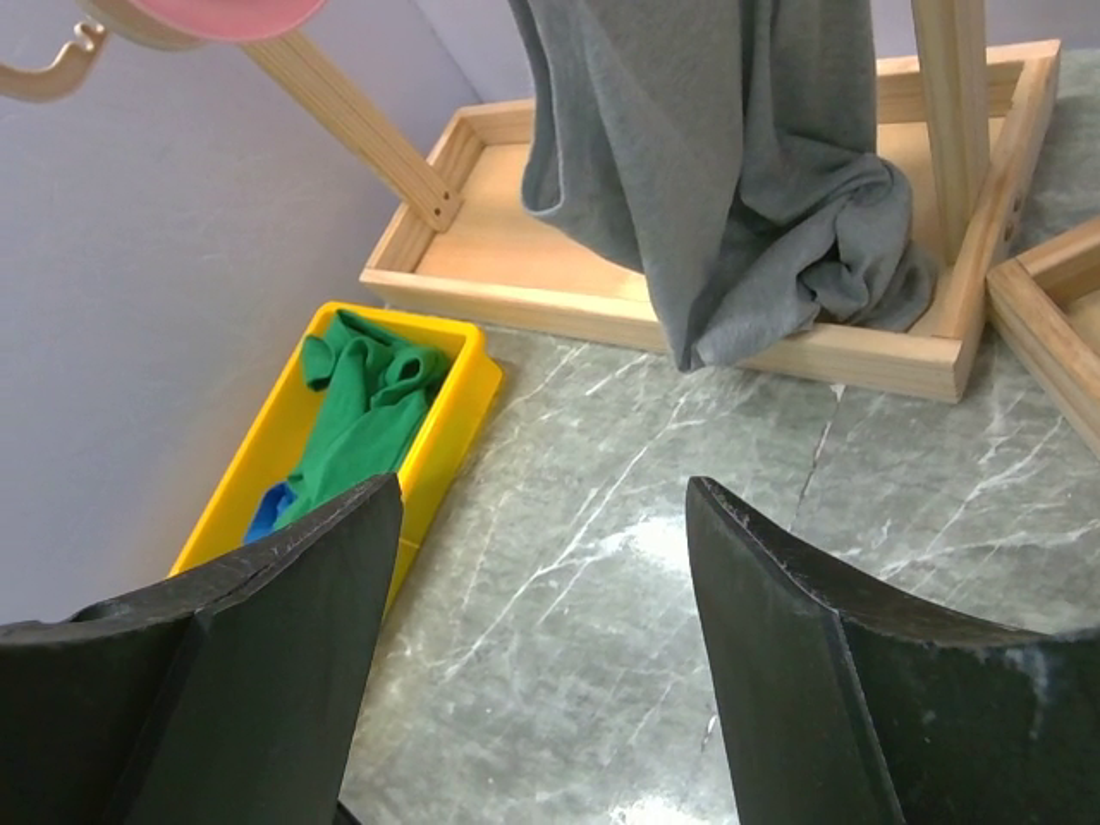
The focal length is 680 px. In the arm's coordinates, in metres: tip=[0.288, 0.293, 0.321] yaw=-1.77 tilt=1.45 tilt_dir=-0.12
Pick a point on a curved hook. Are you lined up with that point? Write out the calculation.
Curved hook: pixel (43, 85)
Spot straight below the gripper: (844, 691)
Gap right in the image ~ -0.295 m
Gap up in the image ~ 0.287 m
Image right, in the arm's axes = (cos(yaw), sin(yaw)) = (cos(-1.77), sin(-1.77)) = (-0.198, -0.980)
Image up, in the arm's axes = (-sin(yaw), cos(yaw)) = (0.980, -0.198)
Move = gap right * image right + gap up * image up = -0.295 * (-0.198, -0.980) + 0.287 * (0.980, -0.198) = (0.340, 0.232) m
Goal = tip + move = (0.288, 0.293) + (0.340, 0.232) = (0.628, 0.525) m
Distance to move = sqrt(0.340**2 + 0.232**2) = 0.412 m
Lined up (within 0.02 m)? 0.412 >= 0.02, so no
